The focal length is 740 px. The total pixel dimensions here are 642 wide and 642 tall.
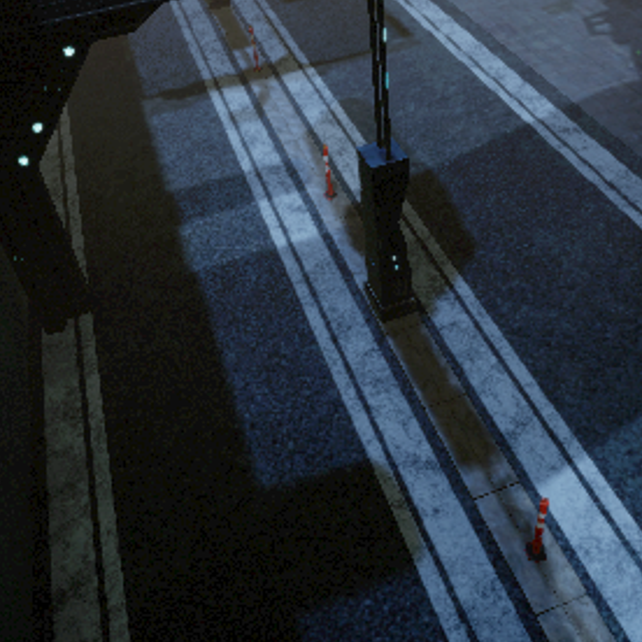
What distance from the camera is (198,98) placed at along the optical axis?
47.9 ft

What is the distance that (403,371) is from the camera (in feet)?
30.9

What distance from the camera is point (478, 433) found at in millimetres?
8675

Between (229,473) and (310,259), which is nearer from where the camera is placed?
(229,473)

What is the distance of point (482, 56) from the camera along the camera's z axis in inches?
576

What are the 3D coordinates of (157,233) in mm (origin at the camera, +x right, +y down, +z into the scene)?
(-2596, -1429, 11763)

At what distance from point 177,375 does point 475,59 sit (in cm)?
920

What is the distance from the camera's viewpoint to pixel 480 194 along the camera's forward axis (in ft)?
38.1

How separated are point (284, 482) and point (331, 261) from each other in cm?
362

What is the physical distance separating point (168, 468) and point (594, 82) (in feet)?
34.1

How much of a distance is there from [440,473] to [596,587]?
6.07 ft

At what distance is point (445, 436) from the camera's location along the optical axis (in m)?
8.70

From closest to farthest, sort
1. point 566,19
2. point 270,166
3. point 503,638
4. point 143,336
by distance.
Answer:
point 503,638 < point 143,336 < point 270,166 < point 566,19

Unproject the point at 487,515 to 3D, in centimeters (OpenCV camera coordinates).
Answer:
(173, 195, 802)

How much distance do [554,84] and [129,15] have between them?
8.77 m

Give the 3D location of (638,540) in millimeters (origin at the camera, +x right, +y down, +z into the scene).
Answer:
(3149, 2123, 7693)

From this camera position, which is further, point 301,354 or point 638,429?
point 301,354

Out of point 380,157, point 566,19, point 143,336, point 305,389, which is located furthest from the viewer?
point 566,19

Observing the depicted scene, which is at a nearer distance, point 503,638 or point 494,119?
point 503,638

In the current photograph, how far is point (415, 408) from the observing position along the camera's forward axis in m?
9.06

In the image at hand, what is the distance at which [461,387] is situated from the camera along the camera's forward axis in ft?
30.0

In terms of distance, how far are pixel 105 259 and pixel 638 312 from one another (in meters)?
7.68

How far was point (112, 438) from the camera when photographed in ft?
30.1
